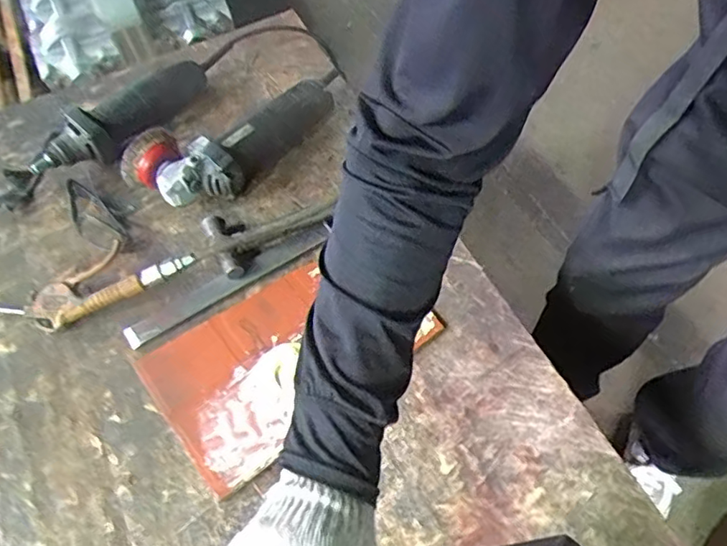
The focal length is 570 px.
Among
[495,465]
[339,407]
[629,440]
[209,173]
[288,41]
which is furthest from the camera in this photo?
[629,440]

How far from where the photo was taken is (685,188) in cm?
61.9

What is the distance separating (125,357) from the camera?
2.124 ft

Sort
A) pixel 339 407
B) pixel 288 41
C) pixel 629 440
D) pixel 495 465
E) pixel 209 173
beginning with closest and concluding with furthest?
pixel 339 407, pixel 495 465, pixel 209 173, pixel 288 41, pixel 629 440

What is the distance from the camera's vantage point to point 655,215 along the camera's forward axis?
652 mm

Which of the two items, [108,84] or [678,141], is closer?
[678,141]

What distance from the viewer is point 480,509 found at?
553 mm

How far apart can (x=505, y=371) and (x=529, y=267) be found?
2.367ft

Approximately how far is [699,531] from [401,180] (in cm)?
99.1

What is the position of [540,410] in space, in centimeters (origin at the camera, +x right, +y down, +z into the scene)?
(18.6, 14.5, 60.1)

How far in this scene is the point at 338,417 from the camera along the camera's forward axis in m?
0.32

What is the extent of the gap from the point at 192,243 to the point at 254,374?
0.20 metres

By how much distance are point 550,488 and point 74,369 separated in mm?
525

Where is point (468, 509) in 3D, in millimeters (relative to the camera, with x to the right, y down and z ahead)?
(102, 228, 553)

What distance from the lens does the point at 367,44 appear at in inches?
61.95

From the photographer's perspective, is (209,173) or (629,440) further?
(629,440)

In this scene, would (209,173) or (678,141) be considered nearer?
(678,141)

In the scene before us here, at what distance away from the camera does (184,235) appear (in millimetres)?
736

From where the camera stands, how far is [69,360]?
649 mm

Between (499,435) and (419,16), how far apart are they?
0.43 meters

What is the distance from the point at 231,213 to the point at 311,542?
0.52m

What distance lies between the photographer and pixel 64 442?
60.2cm

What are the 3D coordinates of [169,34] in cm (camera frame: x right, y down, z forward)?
(-46.8, -57.5, 138.2)
